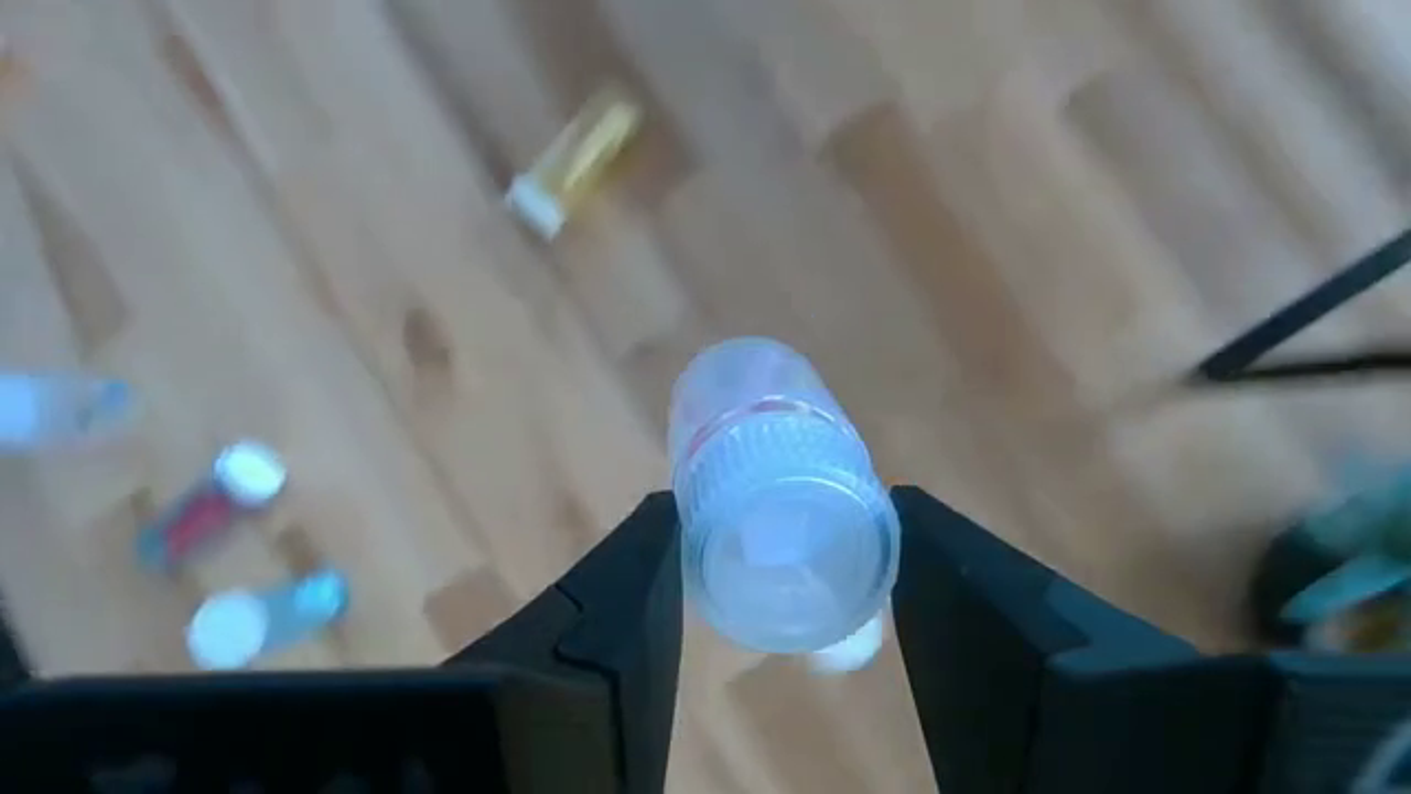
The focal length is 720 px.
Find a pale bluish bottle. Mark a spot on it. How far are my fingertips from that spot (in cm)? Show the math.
Where the fingertips would meet: pixel (789, 520), depth ≈ 10.9 cm
Pale bluish bottle: pixel (790, 530), depth ≈ 9.2 cm
Forward = object depth − fingertip depth = 9.2 − 10.9 = -1.7 cm
Right of the fingertips ≈ -0.2 cm
Down from the fingertips ≈ -0.2 cm
Total distance = √(forward² + right² + down²) = √((-1.7)² + (-0.2)² + (-0.2)²) = 1.7 cm
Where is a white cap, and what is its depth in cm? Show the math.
Position in the image: (228, 631)
Opposite edges: (188, 630), (267, 630)
Apparent span = 267 − 188 = 79 px
True span ≈ 3.0 cm
Distance from the camera = focal length × true span / apparent span = 720 × 3.0 / 79 = 27.3 cm
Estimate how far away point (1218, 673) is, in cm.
4.3
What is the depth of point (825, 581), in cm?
9.4
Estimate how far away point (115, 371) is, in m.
0.338
